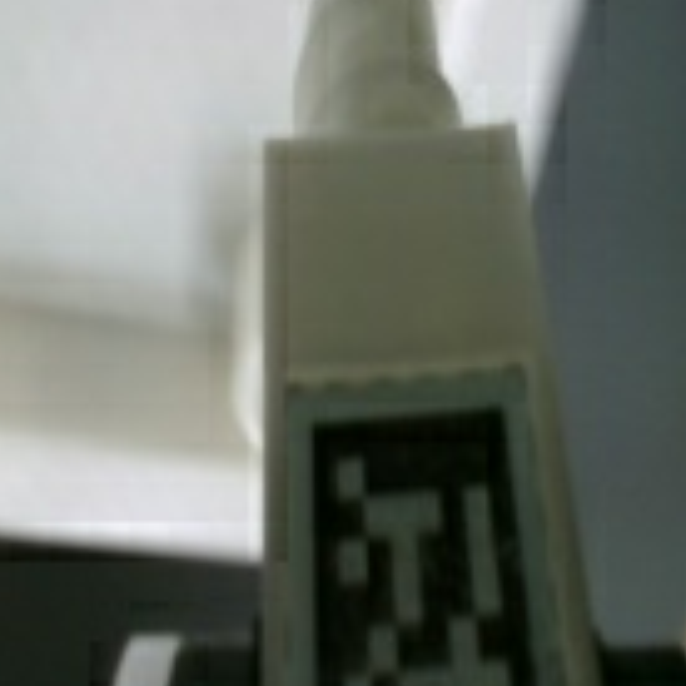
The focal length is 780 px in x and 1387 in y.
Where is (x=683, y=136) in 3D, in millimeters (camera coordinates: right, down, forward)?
(93, -32, 210)

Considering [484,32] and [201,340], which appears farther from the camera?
[201,340]

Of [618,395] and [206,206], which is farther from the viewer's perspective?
[618,395]

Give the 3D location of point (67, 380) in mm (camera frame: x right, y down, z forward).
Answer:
(-75, 6, 217)

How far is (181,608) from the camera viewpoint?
302mm

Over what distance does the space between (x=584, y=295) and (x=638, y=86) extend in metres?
0.045

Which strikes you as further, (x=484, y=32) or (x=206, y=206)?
(x=206, y=206)

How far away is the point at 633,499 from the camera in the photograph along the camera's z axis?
28.4 centimetres

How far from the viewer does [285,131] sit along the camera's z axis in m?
0.199

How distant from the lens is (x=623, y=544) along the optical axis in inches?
11.72

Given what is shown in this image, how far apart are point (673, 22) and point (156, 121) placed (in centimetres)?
13.0

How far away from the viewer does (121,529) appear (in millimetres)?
226

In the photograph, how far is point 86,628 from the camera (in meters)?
0.304

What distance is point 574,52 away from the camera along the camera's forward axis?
0.195 metres

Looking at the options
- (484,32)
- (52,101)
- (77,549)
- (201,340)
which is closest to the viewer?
(484,32)

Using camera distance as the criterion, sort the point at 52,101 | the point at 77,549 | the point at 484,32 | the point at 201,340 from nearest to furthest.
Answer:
1. the point at 484,32
2. the point at 52,101
3. the point at 201,340
4. the point at 77,549

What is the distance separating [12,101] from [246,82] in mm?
56

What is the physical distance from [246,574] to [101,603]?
0.054m

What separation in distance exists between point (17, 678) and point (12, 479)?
122 mm

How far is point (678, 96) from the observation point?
20.4 centimetres

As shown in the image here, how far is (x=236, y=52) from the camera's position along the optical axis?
0.189m

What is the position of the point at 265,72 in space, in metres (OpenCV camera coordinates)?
(-0.019, -0.037, 0.192)

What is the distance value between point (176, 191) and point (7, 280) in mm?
50
